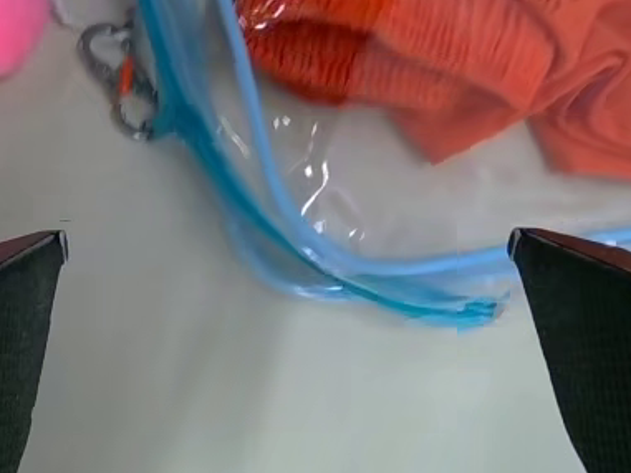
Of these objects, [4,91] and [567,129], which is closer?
[4,91]

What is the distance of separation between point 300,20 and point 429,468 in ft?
0.393

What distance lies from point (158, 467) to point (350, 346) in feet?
0.193

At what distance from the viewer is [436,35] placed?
165 mm

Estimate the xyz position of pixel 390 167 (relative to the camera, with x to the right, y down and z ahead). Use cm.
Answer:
(2.2, -2.1, 19.9)

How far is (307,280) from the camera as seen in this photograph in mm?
180

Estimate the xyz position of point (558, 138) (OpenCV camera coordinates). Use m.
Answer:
(0.076, -0.031, 0.214)

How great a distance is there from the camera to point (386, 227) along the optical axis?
7.61 inches

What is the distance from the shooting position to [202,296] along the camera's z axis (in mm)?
169

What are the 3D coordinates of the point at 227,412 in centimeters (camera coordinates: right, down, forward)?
(-2.2, 4.4, 16.5)

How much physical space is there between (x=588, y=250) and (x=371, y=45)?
0.095 m

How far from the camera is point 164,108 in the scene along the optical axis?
0.568ft

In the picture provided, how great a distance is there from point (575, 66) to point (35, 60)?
0.486ft

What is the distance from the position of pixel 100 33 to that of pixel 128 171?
4.2cm

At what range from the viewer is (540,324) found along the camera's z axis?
9.9cm

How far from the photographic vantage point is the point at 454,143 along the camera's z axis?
20.0cm

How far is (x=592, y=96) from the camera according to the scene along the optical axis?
20.2 cm

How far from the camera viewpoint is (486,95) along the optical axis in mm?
185
